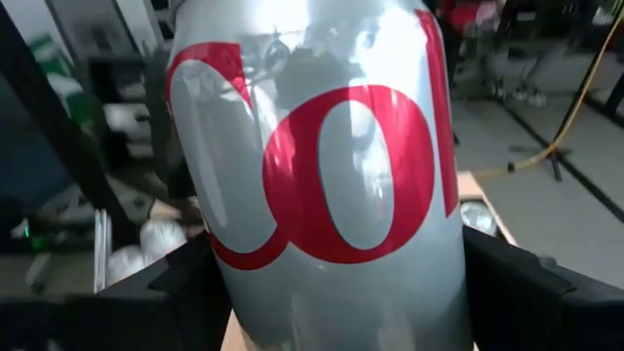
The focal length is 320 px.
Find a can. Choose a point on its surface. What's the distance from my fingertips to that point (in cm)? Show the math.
Where the fingertips would meet: pixel (348, 229), depth ≈ 10.9 cm
Can: pixel (306, 93), depth ≈ 6.4 cm
Ahead = object depth − fingertip depth = 6.4 − 10.9 = -4.5 cm
Right of the fingertips ≈ -1.3 cm
Down from the fingertips ≈ -3.5 cm
Total distance = √(ahead² + right² + down²) = √((-4.5)² + (-1.3)² + (-3.5)²) = 5.8 cm
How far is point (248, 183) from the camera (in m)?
0.067
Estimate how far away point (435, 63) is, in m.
0.071
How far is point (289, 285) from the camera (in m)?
0.070
